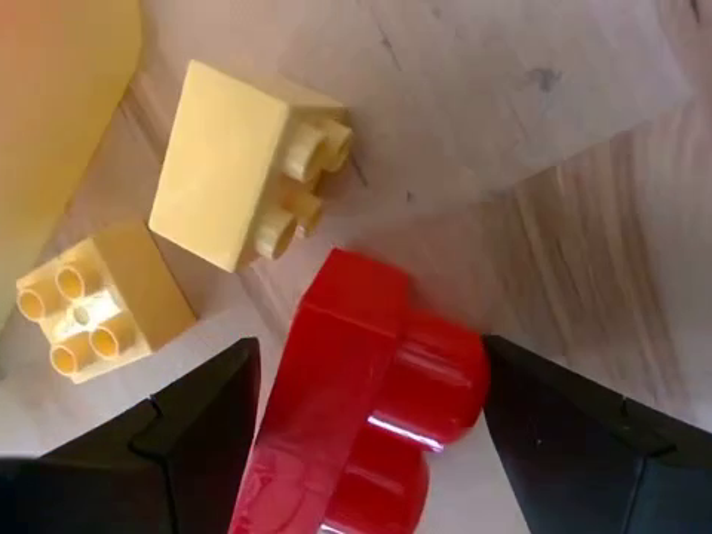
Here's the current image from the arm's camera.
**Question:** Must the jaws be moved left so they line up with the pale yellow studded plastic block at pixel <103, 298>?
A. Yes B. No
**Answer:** A. Yes

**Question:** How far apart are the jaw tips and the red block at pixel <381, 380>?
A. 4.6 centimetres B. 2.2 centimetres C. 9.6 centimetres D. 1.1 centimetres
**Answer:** B. 2.2 centimetres

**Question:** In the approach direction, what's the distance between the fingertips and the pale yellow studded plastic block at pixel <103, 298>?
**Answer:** 0.9 centimetres

